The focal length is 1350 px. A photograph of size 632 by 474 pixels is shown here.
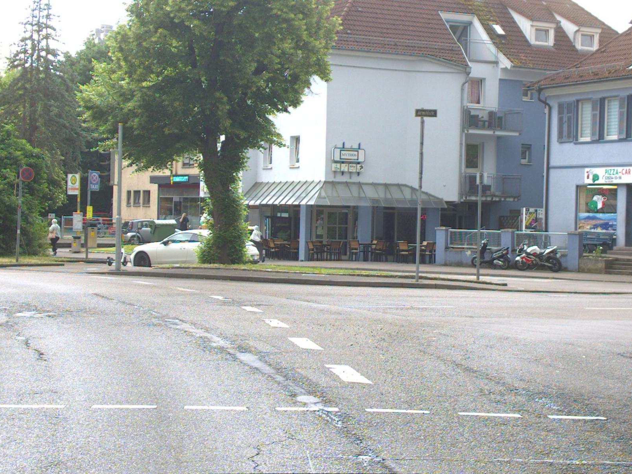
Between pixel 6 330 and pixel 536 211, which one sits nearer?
pixel 6 330

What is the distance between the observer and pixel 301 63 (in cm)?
3398

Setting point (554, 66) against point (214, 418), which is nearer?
point (214, 418)

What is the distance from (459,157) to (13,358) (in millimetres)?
45523

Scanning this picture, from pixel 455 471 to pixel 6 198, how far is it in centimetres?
3683

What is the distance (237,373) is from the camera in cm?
1286

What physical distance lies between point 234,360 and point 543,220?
134 ft

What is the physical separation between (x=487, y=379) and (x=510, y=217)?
48.0 meters

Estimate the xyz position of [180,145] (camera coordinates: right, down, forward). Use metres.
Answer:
(-3.87, -2.58, 38.62)

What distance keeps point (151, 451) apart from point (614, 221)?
45114mm

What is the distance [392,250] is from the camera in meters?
55.3

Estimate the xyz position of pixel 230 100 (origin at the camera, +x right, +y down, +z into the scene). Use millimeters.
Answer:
(-2308, -3664, 36557)

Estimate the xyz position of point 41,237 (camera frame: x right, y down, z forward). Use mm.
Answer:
(-9169, 24, 45185)

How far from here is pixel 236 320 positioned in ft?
63.7

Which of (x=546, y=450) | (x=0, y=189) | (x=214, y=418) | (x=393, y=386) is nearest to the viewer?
(x=546, y=450)

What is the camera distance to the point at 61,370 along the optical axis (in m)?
12.8

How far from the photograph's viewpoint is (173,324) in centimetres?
1878

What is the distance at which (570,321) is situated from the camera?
22.7 m

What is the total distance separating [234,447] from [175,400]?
2.19m

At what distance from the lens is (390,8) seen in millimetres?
59650

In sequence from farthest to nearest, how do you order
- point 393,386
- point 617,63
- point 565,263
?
point 617,63 > point 565,263 > point 393,386

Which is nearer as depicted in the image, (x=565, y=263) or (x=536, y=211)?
(x=565, y=263)

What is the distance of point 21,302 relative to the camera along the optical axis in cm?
2233
